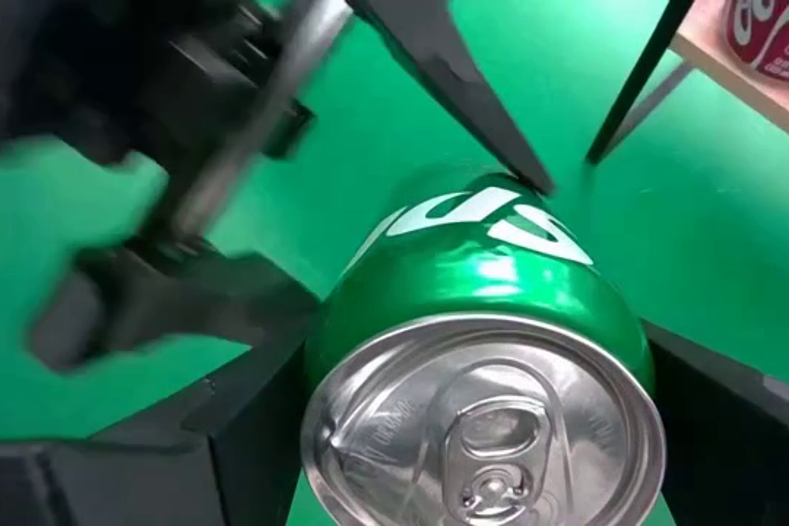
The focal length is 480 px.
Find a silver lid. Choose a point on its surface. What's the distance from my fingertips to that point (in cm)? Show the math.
Where the fingertips would meet: pixel (481, 340), depth: about 10.9 cm
Silver lid: pixel (484, 422), depth: about 7.5 cm
Ahead = object depth - fingertip depth = 7.5 - 10.9 = -3.4 cm
Right of the fingertips: about -0.3 cm
Down from the fingertips: about 0.7 cm
Straight-line distance = sqrt(ahead^2 + right^2 + down^2) = sqrt((-3.4)^2 + (-0.3)^2 + 0.7^2) = 3.5 cm
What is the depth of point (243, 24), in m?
0.12
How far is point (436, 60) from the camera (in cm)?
12.6
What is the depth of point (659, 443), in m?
0.08
